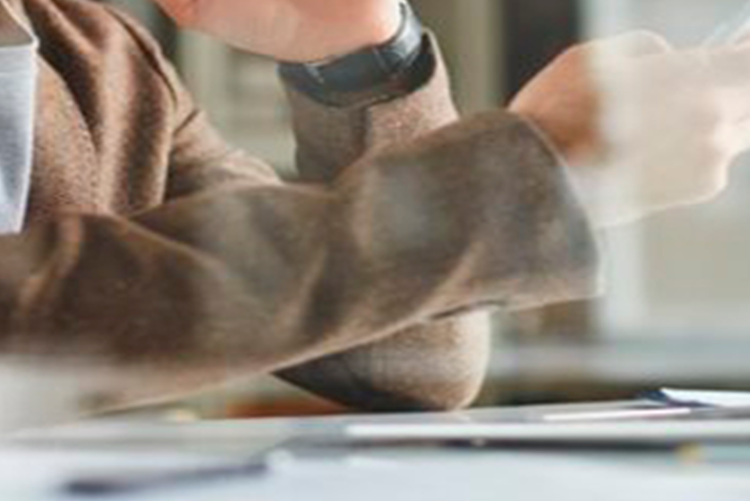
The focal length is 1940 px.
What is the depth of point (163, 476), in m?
0.695
